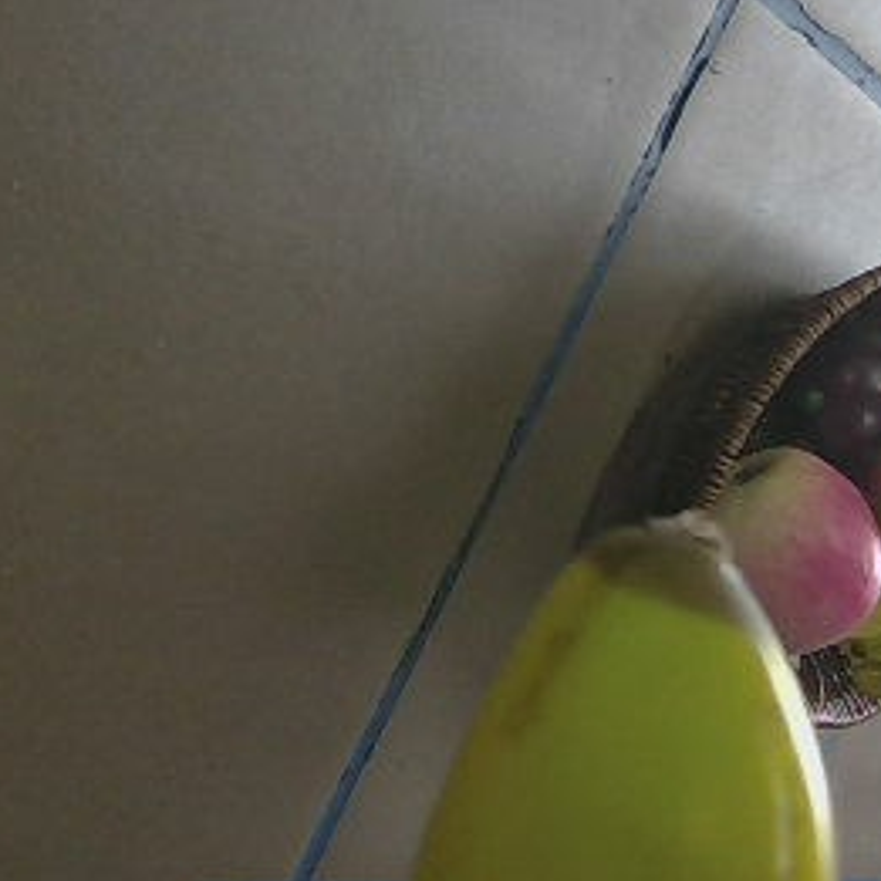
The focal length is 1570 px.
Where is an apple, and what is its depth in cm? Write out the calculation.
Location: (798, 521)
Endpoints: (757, 455), (858, 630)
Apparent span = sqrt((858 - 757)^2 + (630 - 455)^2) = 202 px
True span ≈ 7.9 cm
Distance from the camera = focal length * true span / apparent span = 1570 * 7.9 / 202 = 61.4 cm
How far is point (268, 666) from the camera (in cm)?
55.1
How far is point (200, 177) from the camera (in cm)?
45.9
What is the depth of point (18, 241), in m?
0.426
